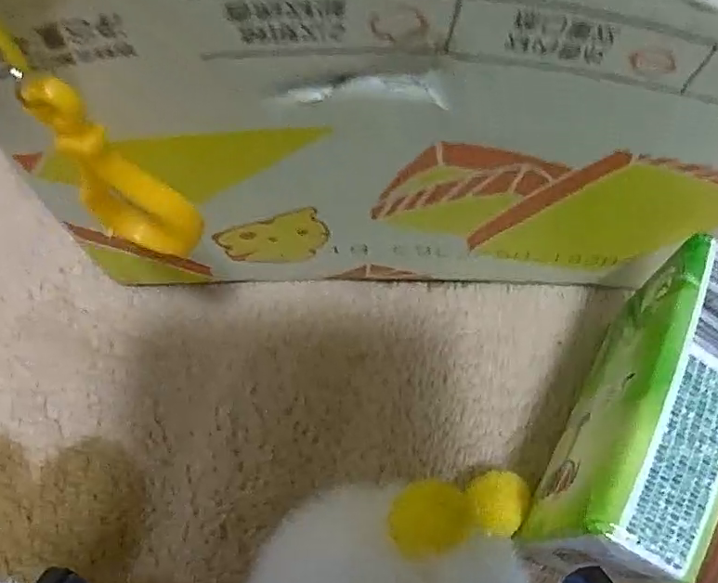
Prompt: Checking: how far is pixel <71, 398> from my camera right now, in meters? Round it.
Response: 0.14 m

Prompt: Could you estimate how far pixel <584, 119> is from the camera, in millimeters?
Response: 93 mm

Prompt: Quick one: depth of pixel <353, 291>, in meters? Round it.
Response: 0.16 m

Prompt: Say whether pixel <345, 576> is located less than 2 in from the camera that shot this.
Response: nope

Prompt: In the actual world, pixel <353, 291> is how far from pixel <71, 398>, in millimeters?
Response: 84 mm

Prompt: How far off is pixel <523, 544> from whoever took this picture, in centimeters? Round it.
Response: 12 cm

